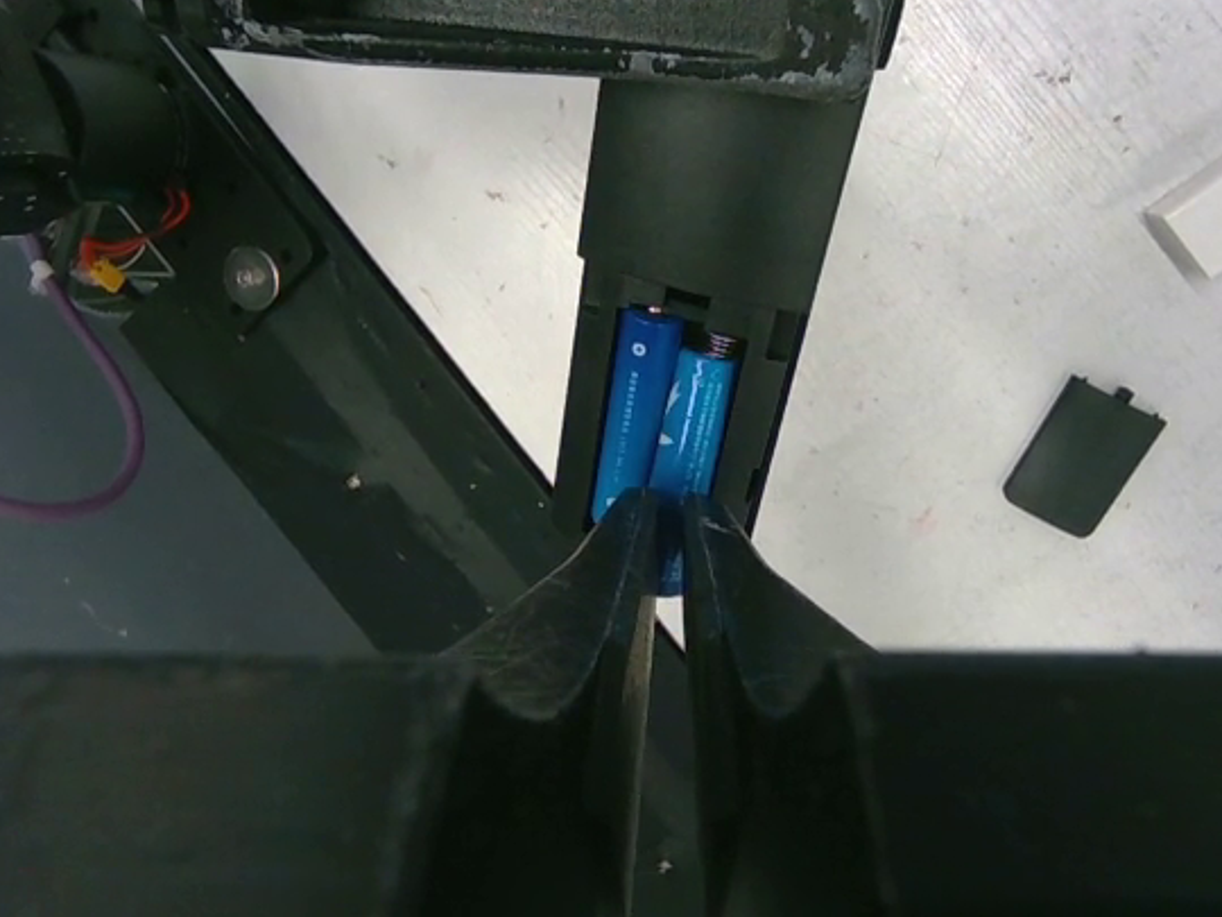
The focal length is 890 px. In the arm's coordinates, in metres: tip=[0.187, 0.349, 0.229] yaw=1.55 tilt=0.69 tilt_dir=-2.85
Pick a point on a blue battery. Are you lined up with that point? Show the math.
Blue battery: at (650, 338)
Going straight down, the gripper lands at: (812, 324)
Offset right in the image ≈ -0.003 m
Offset up in the image ≈ 0.028 m
Image right, in the arm's axes = (cos(yaw), sin(yaw)) = (cos(1.55), sin(1.55)) = (0.021, 1.000)
Image up, in the arm's axes = (-sin(yaw), cos(yaw)) = (-1.000, 0.021)
Move = offset right × image right + offset up × image up = -0.003 × (0.021, 1.000) + 0.028 × (-1.000, 0.021) = (-0.028, -0.002) m
Target = tip + move = (0.187, 0.349) + (-0.028, -0.002) = (0.159, 0.347) m
Length of the move = √((-0.028)² + (-0.002)²) = 0.028 m
Lined up (within 0.02 m)? 0.028 ≥ 0.02, so no
